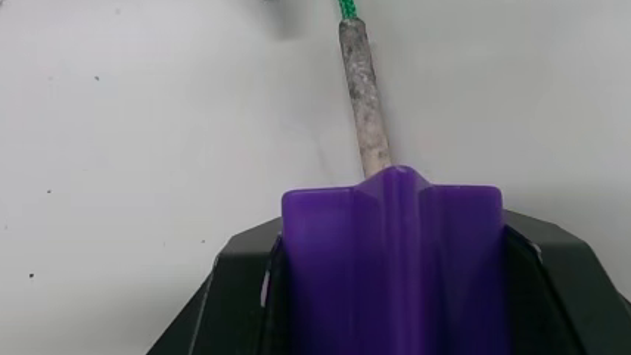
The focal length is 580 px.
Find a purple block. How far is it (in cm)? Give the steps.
Pixel: (394, 255)
Edges: (290, 289), (501, 276)
Size in the image = √((501 - 290)² + (289 - 276)²) = 211 px
True size ≈ 2.9 cm
Depth = focal length × true size / size in the image = 580 × 2.9 / 211 = 8.0 cm
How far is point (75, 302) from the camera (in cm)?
10.0
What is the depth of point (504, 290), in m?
0.080
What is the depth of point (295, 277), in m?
0.081
